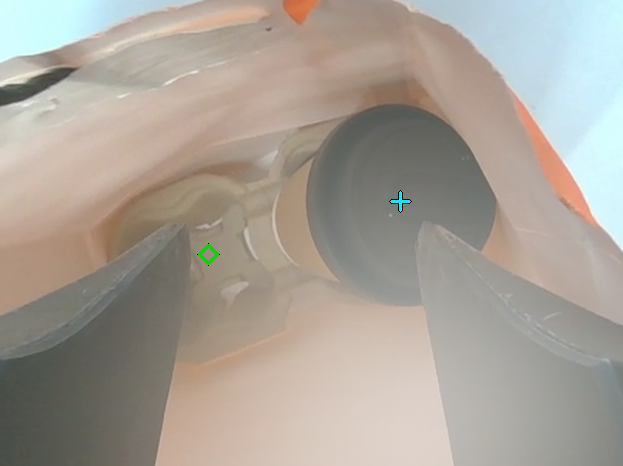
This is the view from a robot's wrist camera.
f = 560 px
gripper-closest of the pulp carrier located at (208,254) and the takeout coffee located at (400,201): The takeout coffee.
